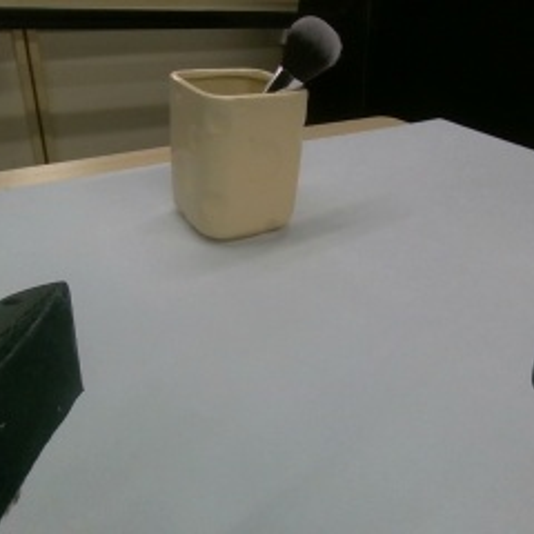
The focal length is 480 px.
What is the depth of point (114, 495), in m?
0.192
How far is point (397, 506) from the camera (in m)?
0.196
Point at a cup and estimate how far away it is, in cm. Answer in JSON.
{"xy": [236, 125], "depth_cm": 31.4}
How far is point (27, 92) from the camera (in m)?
1.372
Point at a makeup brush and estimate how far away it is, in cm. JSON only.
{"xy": [312, 45], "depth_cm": 31.1}
